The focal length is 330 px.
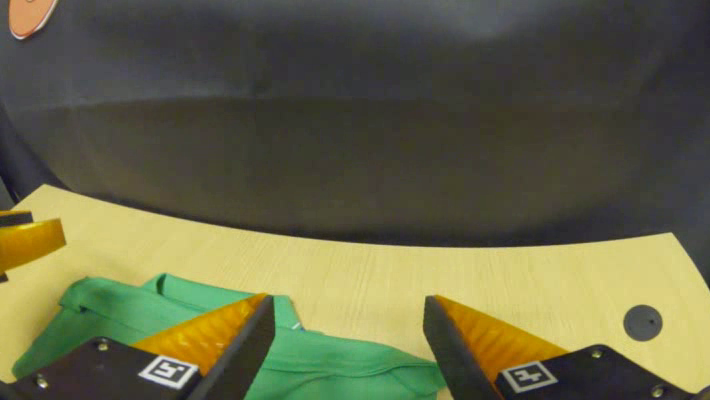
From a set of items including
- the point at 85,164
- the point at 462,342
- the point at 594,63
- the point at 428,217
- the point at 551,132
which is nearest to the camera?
the point at 462,342

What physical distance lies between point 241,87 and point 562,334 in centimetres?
36.4

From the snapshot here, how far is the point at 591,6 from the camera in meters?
0.145

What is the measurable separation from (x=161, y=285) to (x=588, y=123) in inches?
17.30

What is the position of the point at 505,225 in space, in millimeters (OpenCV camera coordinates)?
(158, 34, 311)

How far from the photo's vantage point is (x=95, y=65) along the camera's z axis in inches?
9.77

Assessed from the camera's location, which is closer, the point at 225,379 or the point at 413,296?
the point at 225,379

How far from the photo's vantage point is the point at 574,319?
0.218 meters

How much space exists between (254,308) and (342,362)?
0.462 ft

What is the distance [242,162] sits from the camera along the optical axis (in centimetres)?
29.8

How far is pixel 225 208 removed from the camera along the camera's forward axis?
0.352m

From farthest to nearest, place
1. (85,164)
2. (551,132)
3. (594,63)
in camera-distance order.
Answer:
(85,164)
(551,132)
(594,63)

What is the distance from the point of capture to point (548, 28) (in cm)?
16.8

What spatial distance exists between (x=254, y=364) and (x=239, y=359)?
0.062 feet

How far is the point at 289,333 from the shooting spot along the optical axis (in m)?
0.249

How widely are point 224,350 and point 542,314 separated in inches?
10.09

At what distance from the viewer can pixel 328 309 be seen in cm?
27.4

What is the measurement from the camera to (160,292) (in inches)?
10.73

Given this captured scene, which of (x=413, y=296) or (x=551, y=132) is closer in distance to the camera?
(x=551, y=132)

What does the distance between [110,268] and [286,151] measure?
27.0cm

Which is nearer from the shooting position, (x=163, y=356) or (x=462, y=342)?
(x=163, y=356)

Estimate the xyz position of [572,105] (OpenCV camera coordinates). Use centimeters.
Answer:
(17.7, -8.0, 20.5)

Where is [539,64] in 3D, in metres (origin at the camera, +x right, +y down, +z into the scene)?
(0.138, -0.109, 0.189)
